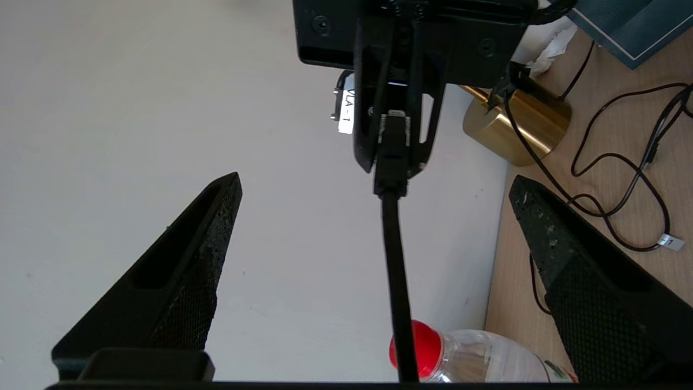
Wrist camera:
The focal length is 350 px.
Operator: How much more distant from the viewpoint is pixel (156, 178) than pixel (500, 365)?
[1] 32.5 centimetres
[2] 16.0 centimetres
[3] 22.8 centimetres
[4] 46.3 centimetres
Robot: [2] 16.0 centimetres
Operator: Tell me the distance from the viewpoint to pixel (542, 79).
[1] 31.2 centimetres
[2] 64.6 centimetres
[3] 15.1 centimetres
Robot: [2] 64.6 centimetres
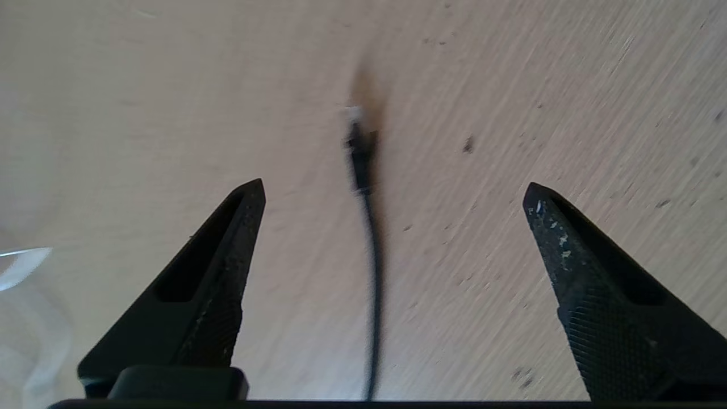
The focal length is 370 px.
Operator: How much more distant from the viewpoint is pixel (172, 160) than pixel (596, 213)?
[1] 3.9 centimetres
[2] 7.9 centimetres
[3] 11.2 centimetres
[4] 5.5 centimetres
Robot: [1] 3.9 centimetres
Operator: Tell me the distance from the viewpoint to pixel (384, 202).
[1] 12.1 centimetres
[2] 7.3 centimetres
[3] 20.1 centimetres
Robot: [3] 20.1 centimetres
